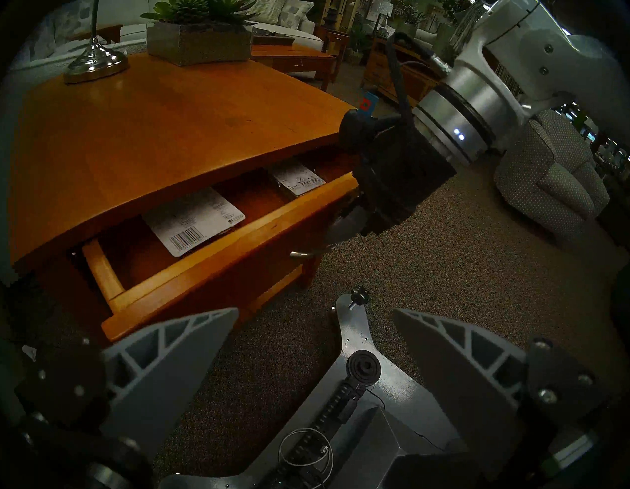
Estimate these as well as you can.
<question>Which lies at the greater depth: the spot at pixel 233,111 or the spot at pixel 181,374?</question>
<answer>spot at pixel 233,111</answer>
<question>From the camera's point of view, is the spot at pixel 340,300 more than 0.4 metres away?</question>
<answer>yes</answer>
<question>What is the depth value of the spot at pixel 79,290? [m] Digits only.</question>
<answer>0.187</answer>
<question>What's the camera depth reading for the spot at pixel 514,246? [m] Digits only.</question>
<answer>1.431</answer>
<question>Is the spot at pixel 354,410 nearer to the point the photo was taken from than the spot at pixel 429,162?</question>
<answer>no</answer>
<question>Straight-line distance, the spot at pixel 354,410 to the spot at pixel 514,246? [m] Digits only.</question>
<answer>1.546</answer>
